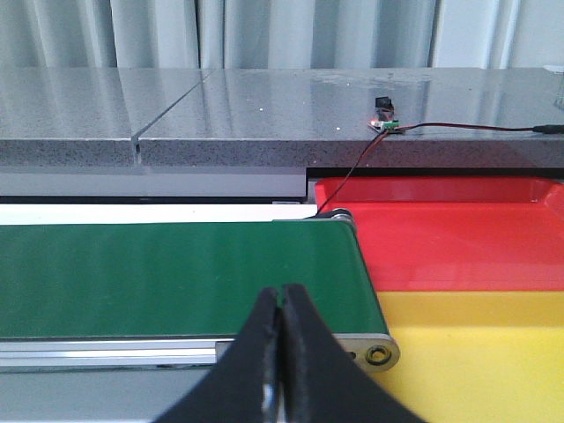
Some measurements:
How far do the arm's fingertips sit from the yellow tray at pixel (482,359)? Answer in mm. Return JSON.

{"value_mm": 284}

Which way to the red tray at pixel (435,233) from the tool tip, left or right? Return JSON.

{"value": "right"}

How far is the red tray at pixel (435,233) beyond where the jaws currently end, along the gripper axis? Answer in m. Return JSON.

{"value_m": 0.377}

